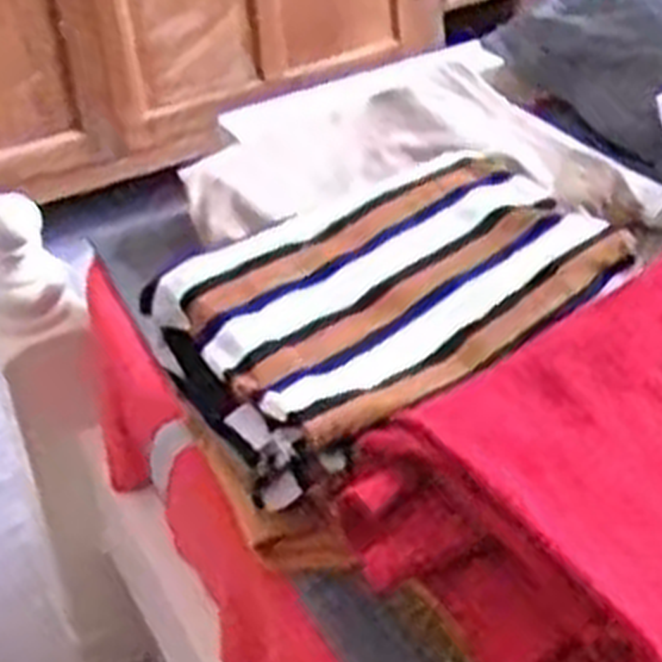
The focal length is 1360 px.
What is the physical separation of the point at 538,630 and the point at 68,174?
1221mm

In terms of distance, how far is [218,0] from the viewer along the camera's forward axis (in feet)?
5.45

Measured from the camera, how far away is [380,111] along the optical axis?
1043 mm

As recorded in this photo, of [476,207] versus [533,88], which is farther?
[533,88]

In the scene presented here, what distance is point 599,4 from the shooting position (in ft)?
3.51

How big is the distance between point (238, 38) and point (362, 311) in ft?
3.42

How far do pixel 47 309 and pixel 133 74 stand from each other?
691 millimetres

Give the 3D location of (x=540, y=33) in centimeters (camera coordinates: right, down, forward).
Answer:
(16.9, -24.0, 109.3)

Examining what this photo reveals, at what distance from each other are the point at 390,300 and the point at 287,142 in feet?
0.96

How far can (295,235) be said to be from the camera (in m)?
0.79

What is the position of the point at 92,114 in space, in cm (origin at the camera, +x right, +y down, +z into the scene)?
(-28.9, -26.2, 166.0)

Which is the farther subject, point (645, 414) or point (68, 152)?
point (68, 152)

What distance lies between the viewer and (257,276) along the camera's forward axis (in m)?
0.76

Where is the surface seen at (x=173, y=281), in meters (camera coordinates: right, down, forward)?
(-0.088, -0.028, 0.766)

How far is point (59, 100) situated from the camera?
5.529 feet

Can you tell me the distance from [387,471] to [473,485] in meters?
0.05

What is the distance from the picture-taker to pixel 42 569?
1390 millimetres

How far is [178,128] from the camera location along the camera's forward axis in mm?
1728

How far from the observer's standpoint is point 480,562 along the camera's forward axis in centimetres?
61.4

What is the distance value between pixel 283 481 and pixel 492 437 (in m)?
0.14

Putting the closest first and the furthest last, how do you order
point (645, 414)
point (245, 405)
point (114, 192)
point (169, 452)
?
point (645, 414)
point (245, 405)
point (169, 452)
point (114, 192)

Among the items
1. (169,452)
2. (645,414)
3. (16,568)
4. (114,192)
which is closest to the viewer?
(645,414)
